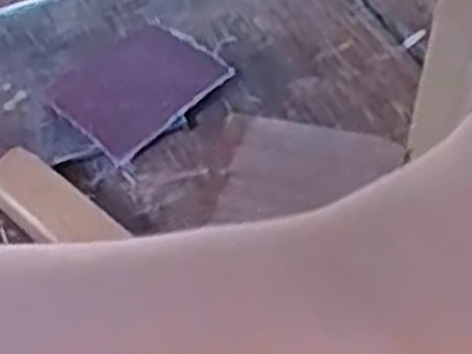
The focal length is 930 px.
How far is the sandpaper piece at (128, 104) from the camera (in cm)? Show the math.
Edges: (81, 134), (191, 38)
Physical size ≈ 5.4 cm
Size in pixels = √((191 − 81)² + (134 − 38)²) = 146 px
Distance from the camera = focal length × physical size ÷ size in pixels = 930 × 5.4 ÷ 146 = 34.4 cm
